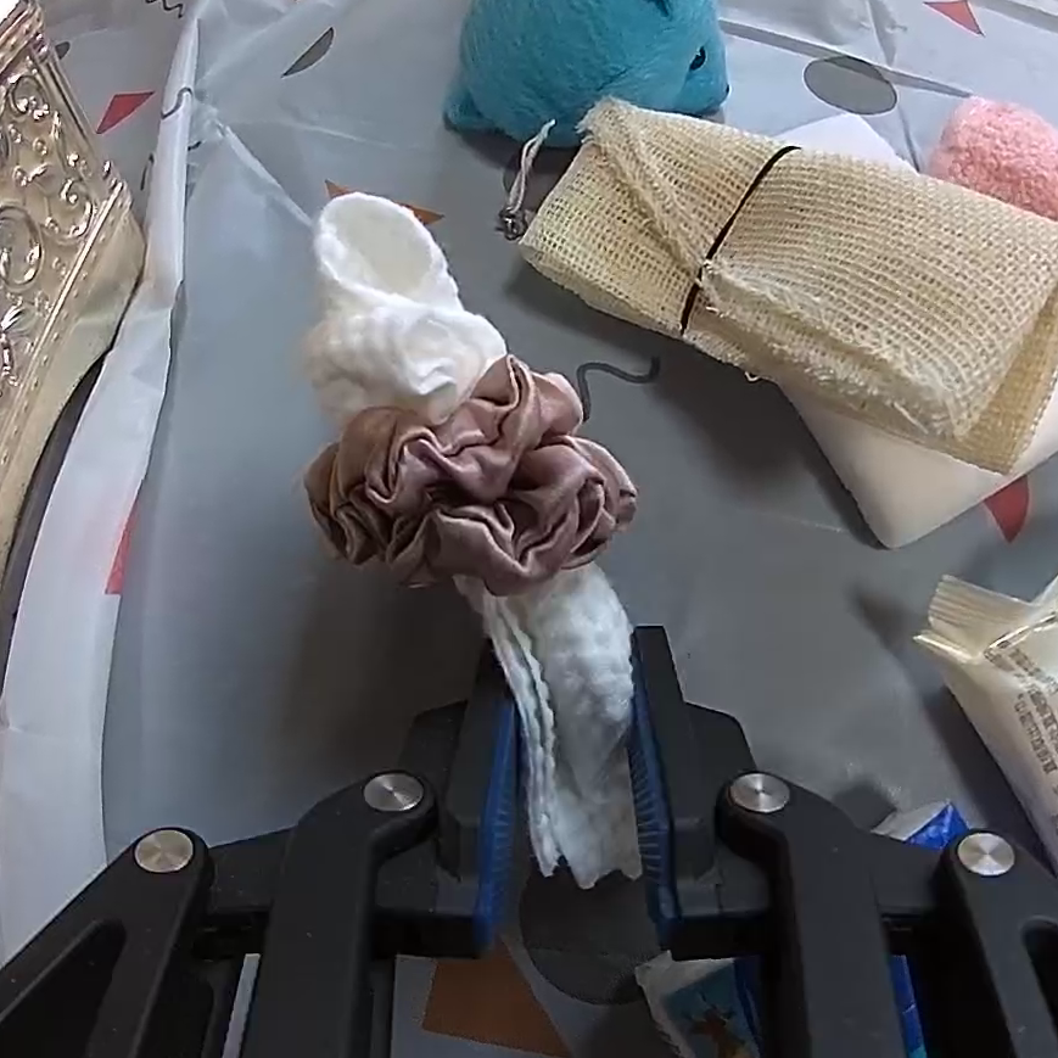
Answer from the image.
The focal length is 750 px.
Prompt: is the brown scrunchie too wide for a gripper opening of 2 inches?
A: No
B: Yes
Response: A: No

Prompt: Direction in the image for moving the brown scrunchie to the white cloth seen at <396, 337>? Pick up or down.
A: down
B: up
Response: B: up

